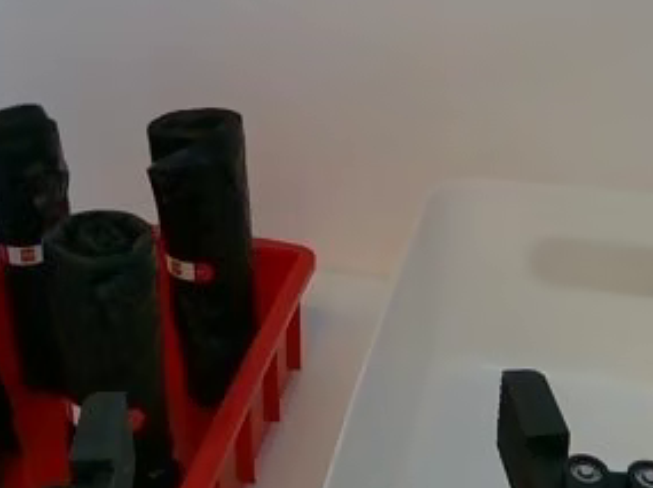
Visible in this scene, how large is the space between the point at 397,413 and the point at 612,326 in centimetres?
15.0

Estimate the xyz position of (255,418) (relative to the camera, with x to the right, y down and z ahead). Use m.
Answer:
(-0.035, 0.084, 0.455)

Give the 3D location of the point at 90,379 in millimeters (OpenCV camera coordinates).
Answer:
(-89, 50, 344)

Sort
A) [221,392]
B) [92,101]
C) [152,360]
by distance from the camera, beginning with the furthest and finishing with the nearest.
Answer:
1. [92,101]
2. [221,392]
3. [152,360]

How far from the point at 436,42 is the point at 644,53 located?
11.9 cm

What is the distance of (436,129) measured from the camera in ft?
1.853

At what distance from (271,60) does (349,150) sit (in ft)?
0.253

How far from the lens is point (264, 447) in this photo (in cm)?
48.1

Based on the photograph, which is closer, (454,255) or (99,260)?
(99,260)

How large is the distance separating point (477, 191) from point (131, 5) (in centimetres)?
25.8

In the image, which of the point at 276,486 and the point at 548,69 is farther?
the point at 548,69

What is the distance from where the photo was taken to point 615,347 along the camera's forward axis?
511 mm

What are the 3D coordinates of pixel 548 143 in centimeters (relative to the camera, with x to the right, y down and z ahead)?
(13.5, -6.2, 55.1)

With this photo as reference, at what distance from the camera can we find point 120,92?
1.991 feet

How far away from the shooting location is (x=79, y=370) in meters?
0.344

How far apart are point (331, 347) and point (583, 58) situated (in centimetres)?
22.7

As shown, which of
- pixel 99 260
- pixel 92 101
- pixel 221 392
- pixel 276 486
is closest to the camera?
pixel 99 260

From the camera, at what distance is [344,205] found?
60.9 centimetres

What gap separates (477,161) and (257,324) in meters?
0.180

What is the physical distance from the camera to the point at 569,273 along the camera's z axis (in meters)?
0.501

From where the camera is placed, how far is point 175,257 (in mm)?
453

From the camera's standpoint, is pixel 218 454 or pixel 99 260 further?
pixel 218 454

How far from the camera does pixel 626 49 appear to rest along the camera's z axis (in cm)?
51.0
